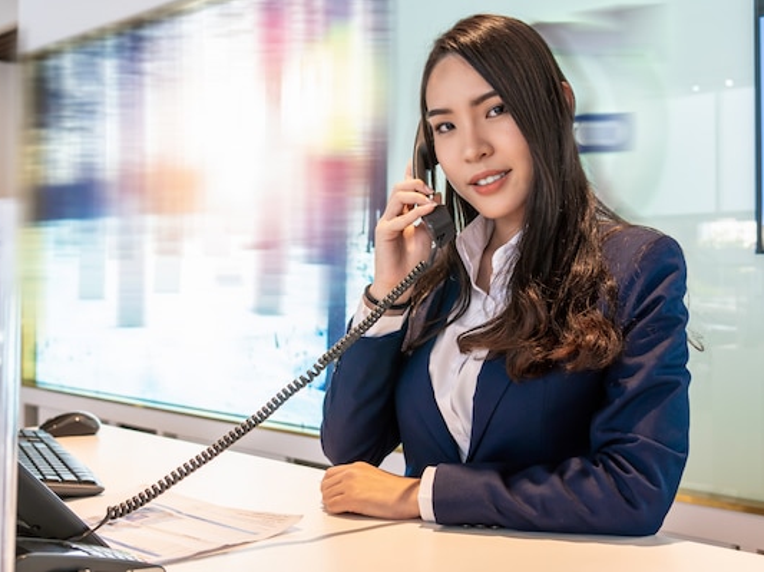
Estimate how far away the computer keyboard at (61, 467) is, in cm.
148.2
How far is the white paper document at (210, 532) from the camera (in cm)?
115.8
